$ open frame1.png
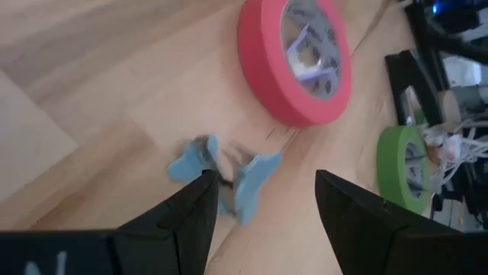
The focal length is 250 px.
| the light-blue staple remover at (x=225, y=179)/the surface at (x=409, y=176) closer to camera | the light-blue staple remover at (x=225, y=179) |
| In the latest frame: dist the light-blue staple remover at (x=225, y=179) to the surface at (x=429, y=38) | 52.2 cm |
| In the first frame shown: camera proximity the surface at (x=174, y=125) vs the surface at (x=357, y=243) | the surface at (x=357, y=243) |
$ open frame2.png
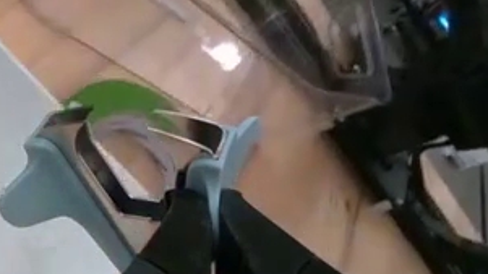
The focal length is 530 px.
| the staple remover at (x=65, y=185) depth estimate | 12.1 cm |
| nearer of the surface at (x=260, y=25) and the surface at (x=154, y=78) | the surface at (x=154, y=78) |
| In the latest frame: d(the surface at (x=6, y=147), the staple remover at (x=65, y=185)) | 9.4 cm |
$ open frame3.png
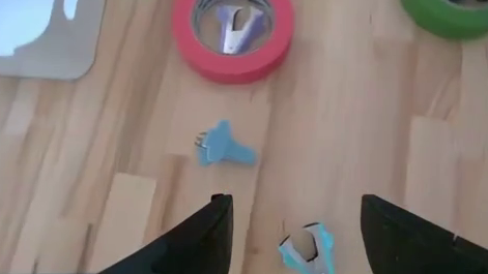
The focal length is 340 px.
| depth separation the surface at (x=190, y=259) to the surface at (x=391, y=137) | 25.5 cm |
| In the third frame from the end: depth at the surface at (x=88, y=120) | 11.2 cm |
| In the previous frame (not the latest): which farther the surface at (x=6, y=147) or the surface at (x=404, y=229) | the surface at (x=404, y=229) |
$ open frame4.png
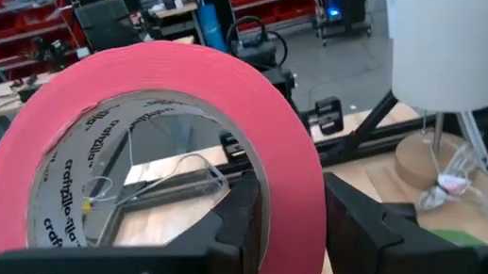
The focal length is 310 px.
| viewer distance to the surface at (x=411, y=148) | 57.9 cm |
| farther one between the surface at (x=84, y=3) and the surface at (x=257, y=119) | the surface at (x=84, y=3) |
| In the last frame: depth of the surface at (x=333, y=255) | 8.7 cm |
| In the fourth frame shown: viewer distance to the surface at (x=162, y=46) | 10.2 cm |
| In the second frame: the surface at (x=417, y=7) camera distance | 419.1 cm |
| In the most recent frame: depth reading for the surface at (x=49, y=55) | 234.7 cm |
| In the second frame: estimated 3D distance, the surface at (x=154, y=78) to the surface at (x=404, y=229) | 34.8 cm |
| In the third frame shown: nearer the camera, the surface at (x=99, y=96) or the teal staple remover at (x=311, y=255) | the teal staple remover at (x=311, y=255) |
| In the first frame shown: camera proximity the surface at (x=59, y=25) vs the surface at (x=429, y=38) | the surface at (x=59, y=25) |
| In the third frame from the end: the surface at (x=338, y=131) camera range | 53.1 cm |
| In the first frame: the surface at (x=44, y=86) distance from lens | 10.3 cm |
